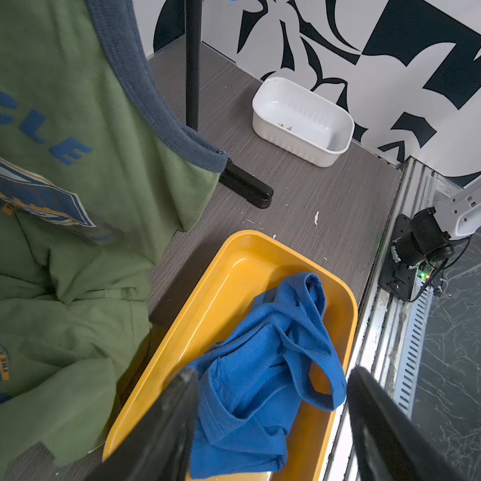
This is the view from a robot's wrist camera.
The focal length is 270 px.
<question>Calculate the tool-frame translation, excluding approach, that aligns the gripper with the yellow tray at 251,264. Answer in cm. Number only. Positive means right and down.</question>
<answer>[-3.1, 19.0]</answer>
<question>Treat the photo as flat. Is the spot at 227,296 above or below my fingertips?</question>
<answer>above</answer>
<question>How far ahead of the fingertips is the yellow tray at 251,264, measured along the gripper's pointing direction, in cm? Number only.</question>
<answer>36.0</answer>
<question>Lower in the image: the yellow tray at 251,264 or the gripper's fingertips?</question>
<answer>the gripper's fingertips</answer>
